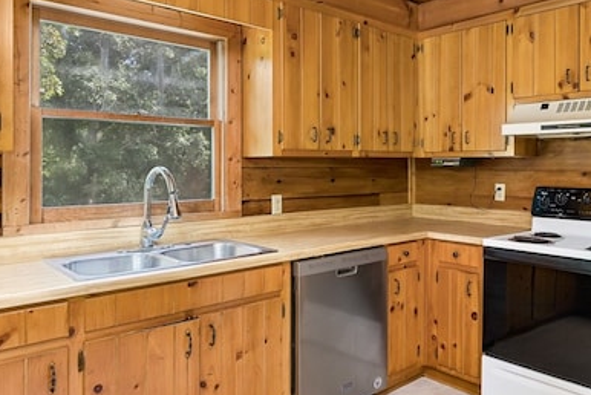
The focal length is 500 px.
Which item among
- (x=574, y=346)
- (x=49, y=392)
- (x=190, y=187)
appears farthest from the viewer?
(x=190, y=187)

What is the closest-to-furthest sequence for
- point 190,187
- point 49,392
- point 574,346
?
point 49,392 < point 574,346 < point 190,187

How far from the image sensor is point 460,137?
314 cm

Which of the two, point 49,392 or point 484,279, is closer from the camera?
point 49,392

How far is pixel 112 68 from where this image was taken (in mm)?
2593

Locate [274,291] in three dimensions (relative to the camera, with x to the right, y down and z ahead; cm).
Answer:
(-9, 43, 235)

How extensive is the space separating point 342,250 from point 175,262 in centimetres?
80

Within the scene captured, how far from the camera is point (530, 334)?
243 centimetres

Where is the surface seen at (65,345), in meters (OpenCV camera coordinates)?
(-0.77, 0.50, 1.84)

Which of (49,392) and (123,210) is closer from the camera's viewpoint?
(49,392)

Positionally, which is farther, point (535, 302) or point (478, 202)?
point (478, 202)

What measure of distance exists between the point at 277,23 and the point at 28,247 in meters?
1.62

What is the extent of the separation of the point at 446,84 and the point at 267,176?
1.35 m

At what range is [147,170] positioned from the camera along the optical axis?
2730mm

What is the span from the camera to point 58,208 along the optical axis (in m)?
2.43

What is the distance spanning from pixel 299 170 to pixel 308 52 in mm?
749

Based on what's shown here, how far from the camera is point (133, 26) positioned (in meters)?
2.62

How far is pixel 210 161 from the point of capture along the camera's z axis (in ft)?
9.67

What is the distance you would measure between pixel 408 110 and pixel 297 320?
1697 mm

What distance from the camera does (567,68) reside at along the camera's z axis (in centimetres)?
259

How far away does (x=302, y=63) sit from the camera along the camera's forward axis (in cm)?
284

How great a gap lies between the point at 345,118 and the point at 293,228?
0.76 metres

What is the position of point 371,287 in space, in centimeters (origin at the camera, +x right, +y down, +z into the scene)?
(41, 48, 268)
